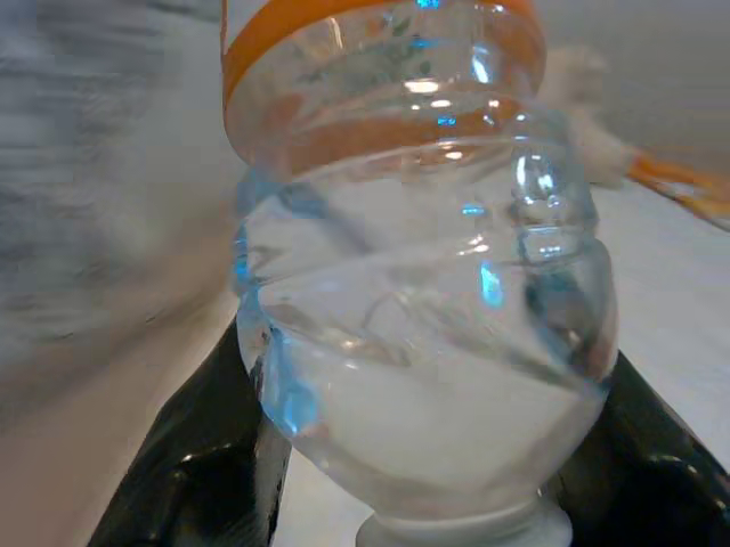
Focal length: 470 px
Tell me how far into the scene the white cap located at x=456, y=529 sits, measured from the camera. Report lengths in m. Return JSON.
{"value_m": 0.060}
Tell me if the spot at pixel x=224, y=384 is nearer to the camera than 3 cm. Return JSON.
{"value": false}
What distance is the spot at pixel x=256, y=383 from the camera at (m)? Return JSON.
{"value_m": 0.067}
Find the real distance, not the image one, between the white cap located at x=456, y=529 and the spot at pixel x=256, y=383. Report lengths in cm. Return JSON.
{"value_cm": 3.3}
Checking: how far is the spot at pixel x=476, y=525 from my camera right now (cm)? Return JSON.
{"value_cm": 6.0}
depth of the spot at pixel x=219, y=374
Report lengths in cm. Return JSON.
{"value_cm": 7.0}
